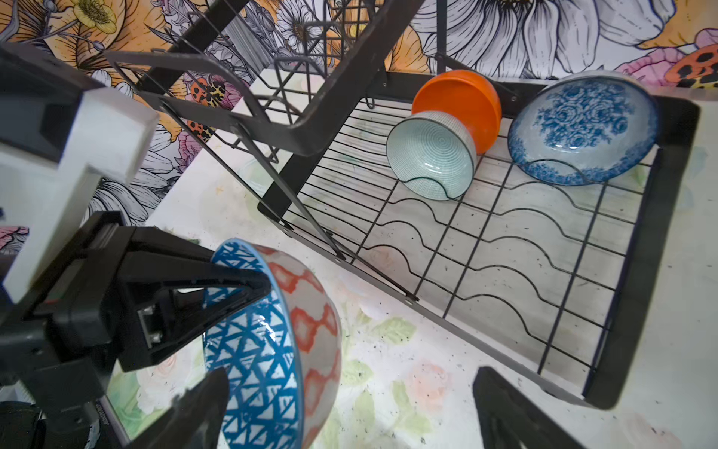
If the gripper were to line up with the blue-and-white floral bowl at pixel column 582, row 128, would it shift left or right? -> Right
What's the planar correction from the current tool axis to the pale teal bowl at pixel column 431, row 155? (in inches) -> 4.4 in to the right, 1.1 in up
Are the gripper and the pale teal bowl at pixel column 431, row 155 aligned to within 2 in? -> No
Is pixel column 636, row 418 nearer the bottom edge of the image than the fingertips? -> Yes
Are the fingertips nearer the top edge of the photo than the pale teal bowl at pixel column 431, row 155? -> No
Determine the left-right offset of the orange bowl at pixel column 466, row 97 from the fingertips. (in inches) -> 5.5 in to the right
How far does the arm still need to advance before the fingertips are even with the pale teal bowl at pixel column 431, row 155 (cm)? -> 28.3 cm
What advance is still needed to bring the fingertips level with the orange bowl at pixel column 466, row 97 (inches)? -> 10.6 in
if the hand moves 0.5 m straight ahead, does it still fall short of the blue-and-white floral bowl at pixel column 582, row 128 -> No
